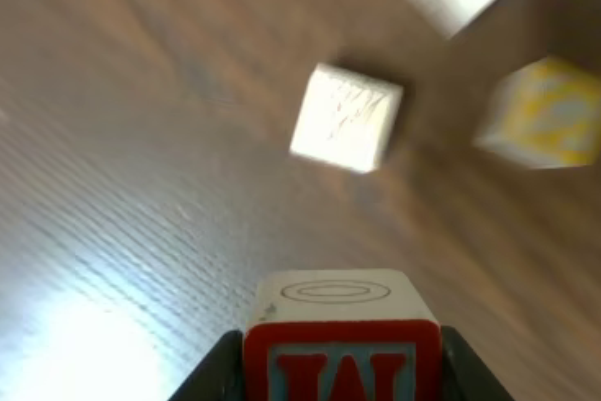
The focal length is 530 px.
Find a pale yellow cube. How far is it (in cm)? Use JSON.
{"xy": [552, 110], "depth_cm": 17.8}
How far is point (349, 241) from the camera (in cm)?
20.6
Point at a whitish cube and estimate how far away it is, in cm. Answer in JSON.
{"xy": [349, 117], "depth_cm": 17.5}
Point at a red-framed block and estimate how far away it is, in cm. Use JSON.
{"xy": [344, 396], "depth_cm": 7.9}
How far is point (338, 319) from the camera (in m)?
0.08
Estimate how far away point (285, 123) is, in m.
0.20
